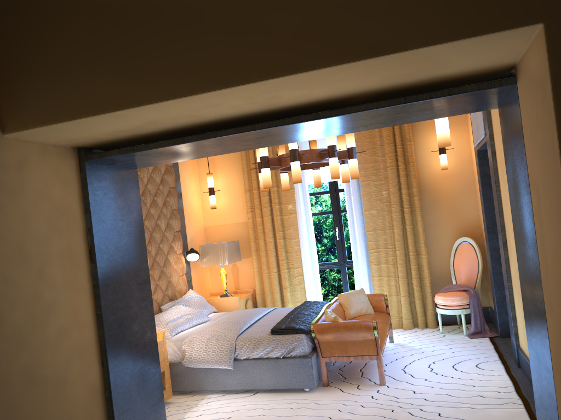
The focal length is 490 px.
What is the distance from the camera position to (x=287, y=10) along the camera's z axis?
6.69 ft

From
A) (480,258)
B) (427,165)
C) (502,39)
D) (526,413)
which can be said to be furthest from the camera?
(427,165)

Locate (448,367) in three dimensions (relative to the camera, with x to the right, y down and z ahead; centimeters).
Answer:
(163, 143, 471)

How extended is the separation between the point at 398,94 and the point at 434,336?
4.11 metres

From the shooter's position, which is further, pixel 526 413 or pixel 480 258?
pixel 480 258

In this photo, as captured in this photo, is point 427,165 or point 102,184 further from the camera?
point 427,165

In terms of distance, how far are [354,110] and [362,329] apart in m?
2.50

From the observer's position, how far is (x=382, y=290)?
6.56 meters

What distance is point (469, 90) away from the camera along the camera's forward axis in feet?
7.75

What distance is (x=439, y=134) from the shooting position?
3319 millimetres

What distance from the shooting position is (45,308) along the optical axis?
2.60 meters

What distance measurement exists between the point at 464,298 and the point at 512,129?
364 centimetres

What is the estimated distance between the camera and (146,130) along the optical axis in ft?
8.99

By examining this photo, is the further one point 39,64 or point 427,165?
point 427,165

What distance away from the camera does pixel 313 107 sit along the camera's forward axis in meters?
2.67

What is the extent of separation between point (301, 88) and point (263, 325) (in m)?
3.30

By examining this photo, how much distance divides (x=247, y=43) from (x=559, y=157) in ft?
4.32

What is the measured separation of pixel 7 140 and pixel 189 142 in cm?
93

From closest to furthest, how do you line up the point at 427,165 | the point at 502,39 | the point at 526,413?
the point at 502,39 < the point at 526,413 < the point at 427,165

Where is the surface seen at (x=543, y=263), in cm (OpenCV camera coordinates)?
(121, 20, 223)

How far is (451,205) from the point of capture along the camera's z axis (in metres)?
6.42

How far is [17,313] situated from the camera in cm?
242

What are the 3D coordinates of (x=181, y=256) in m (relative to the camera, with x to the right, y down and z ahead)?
(-1.31, 0.48, 6.42)
